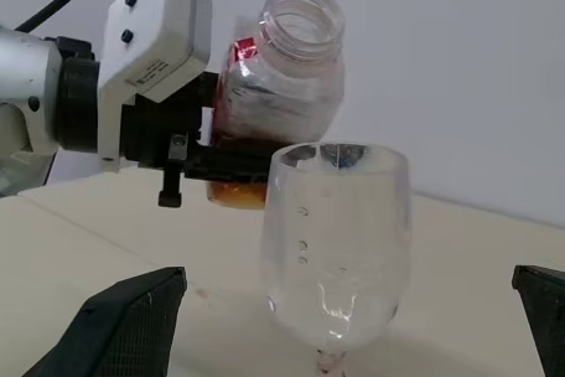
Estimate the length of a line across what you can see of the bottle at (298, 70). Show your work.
Real span ≈ 5.3 cm
Endpoints: (227, 61), (343, 76)
Span in the image = √((343 - 227)² + (76 - 61)²) = 117 px
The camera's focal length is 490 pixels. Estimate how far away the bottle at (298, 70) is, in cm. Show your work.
Distance from the camera = focal length × real span / span in the image = 490 × 5.3 / 117 = 22.2 cm
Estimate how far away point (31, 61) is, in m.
0.221
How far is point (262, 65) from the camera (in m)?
0.211
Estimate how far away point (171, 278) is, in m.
0.096
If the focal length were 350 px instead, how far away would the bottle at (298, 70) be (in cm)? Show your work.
Distance from the camera = focal length × real span / span in the image = 350 × 5.3 / 117 = 15.9 cm
